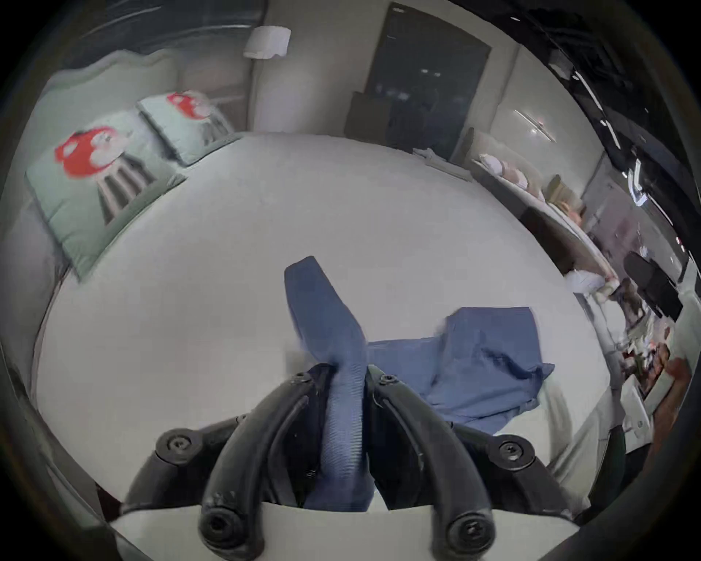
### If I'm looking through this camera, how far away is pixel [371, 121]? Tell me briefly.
Approximately 1.461 m.

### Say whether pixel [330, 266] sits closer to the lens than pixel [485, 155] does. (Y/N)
Y

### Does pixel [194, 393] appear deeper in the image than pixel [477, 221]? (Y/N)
N

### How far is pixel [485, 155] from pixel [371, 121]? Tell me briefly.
Best guess: 1.809 m.

